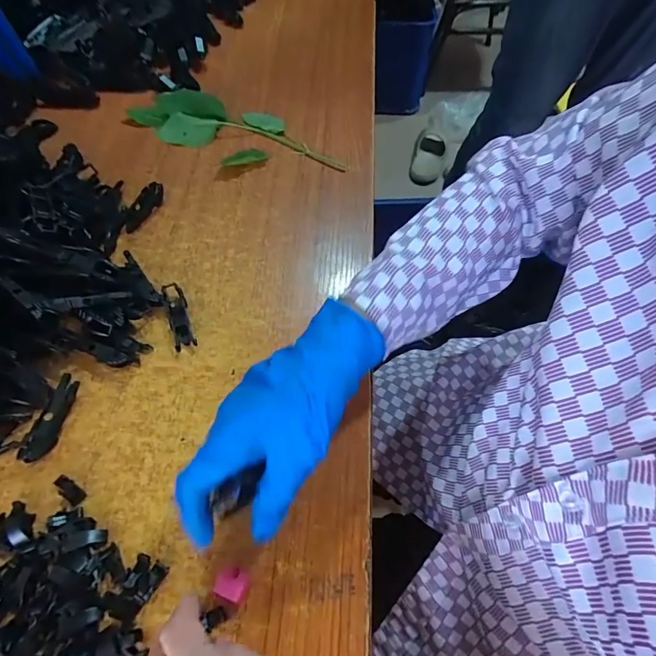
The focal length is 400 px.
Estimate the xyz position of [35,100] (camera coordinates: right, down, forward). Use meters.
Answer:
(-0.410, -0.318, 0.567)

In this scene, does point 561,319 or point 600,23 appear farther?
point 600,23

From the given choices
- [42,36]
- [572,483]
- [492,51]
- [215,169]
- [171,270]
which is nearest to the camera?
[572,483]

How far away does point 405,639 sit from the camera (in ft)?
1.19

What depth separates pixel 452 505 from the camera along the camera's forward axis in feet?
1.11

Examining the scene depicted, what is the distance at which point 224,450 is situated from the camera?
0.24 m

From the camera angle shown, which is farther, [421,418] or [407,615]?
[421,418]

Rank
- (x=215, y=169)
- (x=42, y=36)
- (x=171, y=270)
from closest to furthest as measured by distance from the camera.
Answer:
(x=171, y=270)
(x=215, y=169)
(x=42, y=36)

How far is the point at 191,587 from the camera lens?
289 millimetres

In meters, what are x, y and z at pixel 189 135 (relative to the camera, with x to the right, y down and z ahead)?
(-0.180, -0.251, 0.527)

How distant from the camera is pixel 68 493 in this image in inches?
12.45

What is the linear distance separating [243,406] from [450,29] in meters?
1.52

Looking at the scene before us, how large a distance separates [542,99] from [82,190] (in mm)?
778

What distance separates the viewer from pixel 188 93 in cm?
54.8

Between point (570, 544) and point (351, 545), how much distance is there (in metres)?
0.15

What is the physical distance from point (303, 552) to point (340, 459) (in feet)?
0.24

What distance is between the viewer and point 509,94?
72.6cm

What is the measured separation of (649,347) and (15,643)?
0.42m

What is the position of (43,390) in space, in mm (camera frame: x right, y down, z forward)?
(-250, 55, 355)

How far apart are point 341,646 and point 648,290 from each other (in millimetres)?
289

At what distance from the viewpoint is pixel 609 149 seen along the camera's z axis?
0.24 m

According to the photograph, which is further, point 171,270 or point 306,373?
point 171,270

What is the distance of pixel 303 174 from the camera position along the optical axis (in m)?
0.49
